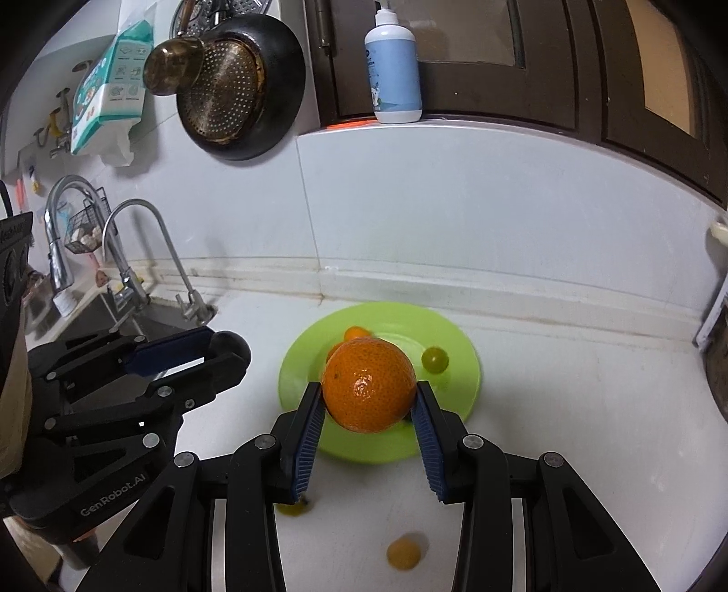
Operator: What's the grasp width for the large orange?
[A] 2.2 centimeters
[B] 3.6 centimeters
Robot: B
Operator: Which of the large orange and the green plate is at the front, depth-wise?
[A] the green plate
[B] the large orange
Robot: B
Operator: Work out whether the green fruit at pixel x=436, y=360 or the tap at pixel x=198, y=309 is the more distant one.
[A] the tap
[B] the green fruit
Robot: A
